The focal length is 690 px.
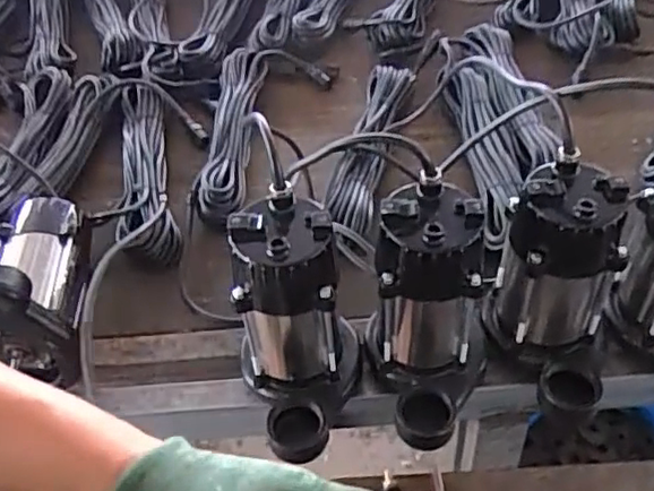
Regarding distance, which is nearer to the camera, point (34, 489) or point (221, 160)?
point (34, 489)

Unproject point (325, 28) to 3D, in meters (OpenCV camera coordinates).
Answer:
(-0.003, -0.341, 1.085)

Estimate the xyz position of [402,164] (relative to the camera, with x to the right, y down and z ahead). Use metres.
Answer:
(0.097, -0.104, 0.890)

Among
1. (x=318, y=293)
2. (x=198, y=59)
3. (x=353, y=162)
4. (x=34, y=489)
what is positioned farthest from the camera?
(x=198, y=59)

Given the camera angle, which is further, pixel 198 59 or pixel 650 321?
pixel 198 59

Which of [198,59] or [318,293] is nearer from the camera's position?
[318,293]

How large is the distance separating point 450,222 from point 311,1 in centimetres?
68.3

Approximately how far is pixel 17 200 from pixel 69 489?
1.873ft

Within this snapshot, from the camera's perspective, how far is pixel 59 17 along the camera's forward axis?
3.738ft

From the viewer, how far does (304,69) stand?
3.404ft

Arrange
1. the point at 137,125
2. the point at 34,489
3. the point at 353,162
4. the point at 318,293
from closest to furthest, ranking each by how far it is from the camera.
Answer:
the point at 34,489 < the point at 318,293 < the point at 353,162 < the point at 137,125

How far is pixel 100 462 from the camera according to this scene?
331mm

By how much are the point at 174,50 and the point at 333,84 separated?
24.3 cm

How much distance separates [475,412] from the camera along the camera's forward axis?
717 mm

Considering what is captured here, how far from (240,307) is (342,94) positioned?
535 mm

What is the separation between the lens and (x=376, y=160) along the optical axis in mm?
871

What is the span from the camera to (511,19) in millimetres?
1075

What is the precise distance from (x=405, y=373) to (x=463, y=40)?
579 mm

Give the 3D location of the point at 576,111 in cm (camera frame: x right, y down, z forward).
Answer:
(35.7, -19.2, 98.8)

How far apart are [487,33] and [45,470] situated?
2.932ft

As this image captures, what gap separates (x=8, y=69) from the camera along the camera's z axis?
1094 millimetres

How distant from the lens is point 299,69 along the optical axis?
1035 mm

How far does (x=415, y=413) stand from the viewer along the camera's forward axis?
25.09 inches
